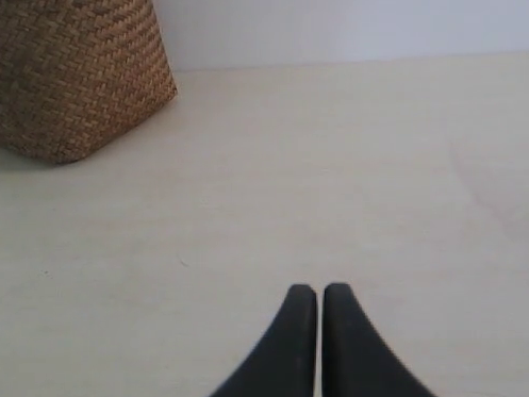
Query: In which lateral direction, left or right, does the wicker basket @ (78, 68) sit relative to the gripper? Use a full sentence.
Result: With the gripper as reference, the wicker basket sits to the left.
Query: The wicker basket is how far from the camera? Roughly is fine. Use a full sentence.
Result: The wicker basket sits 462 millimeters from the camera.
